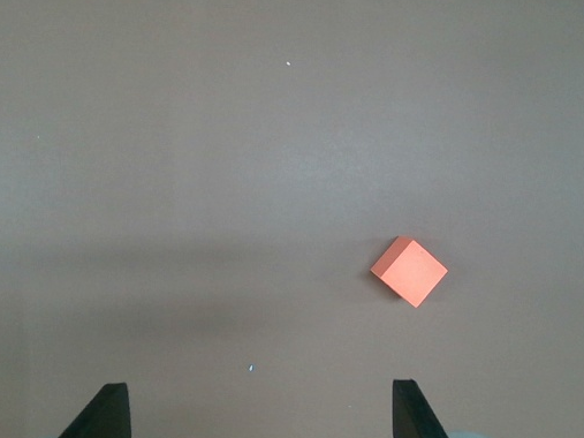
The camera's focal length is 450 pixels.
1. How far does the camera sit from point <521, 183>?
approximately 60.7 centimetres
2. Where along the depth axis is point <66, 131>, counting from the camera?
approximately 57.8 centimetres
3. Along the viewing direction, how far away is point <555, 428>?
approximately 62.2 centimetres
